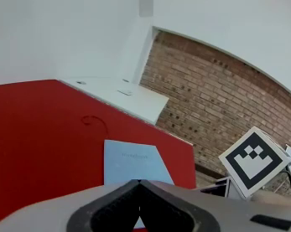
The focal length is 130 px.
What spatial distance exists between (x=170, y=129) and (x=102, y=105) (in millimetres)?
1217

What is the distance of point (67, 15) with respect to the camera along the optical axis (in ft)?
1.620

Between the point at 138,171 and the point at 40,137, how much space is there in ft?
0.798

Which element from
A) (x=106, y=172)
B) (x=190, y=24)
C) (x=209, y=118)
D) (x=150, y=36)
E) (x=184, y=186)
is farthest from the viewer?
(x=209, y=118)

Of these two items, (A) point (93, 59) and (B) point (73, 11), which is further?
(A) point (93, 59)

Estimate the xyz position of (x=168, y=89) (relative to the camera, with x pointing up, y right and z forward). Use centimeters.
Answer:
(32.2, 28.2, 149.2)

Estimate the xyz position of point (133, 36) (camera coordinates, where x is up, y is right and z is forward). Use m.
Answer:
(0.853, -0.118, 1.223)

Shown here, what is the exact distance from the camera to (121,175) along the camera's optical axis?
236 millimetres

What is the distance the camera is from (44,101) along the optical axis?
1.241ft

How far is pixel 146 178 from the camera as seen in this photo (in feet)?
0.830

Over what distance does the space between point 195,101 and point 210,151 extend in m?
0.696

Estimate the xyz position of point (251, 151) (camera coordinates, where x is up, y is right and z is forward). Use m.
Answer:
(-0.042, 0.130, 0.128)

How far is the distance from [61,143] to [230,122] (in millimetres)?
1642

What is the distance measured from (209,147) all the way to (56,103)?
166.9 centimetres

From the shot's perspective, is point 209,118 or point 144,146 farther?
point 209,118

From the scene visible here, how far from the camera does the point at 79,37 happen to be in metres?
0.643

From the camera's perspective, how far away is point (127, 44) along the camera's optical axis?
47.25 inches

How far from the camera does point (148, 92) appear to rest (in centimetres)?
117.7

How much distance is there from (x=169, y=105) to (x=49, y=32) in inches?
53.18

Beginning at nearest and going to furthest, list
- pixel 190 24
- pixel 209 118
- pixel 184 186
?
pixel 184 186, pixel 190 24, pixel 209 118

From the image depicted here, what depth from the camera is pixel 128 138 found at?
37.9cm

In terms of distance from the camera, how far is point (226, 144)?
1.438 m

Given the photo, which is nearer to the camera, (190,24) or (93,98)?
(93,98)
